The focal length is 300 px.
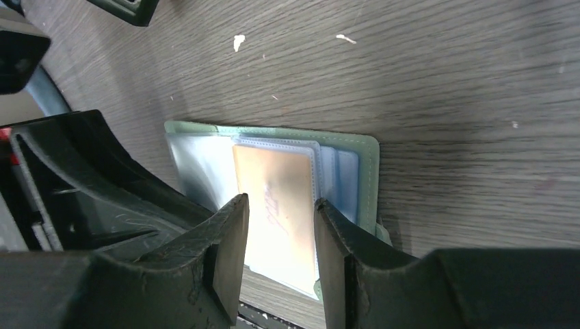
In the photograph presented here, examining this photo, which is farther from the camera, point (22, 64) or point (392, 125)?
point (22, 64)

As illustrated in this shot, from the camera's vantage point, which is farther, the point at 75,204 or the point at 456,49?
the point at 75,204

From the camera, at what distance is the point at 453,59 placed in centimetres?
10.3

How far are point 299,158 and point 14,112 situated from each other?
40.0cm

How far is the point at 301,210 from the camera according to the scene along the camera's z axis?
156 millimetres

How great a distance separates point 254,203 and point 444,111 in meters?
0.11

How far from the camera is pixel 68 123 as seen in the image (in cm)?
18.3

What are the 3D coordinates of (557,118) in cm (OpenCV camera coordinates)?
(8.4, -1.5, 9.1)

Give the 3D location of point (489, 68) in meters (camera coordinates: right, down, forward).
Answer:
(0.068, -0.033, 0.098)

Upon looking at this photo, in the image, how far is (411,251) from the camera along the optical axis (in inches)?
5.37

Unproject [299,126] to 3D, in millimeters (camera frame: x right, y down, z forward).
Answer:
(7, -22, 154)

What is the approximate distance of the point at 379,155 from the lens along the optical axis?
0.13 meters

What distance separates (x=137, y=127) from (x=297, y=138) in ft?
0.59

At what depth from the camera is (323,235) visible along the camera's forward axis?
105 mm

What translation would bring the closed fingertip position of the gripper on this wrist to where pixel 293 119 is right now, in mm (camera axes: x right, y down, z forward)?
(6, -43, 5)

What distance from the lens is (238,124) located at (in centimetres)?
18.2

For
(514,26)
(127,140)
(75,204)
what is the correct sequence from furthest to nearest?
1. (127,140)
2. (75,204)
3. (514,26)

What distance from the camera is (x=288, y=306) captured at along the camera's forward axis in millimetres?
209

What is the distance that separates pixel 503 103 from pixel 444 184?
36 mm

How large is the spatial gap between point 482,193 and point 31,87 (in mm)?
469

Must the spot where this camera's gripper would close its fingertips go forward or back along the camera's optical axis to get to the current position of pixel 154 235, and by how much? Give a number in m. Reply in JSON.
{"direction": "forward", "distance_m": 0.034}

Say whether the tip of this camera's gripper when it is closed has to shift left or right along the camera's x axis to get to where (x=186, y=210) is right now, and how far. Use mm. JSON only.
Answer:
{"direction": "left", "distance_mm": 63}

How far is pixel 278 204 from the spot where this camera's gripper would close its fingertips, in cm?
1.5

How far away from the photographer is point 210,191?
209 mm

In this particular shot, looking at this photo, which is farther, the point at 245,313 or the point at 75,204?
the point at 245,313

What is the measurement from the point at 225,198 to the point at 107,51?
0.580ft

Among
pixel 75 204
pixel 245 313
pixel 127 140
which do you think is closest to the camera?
pixel 75 204
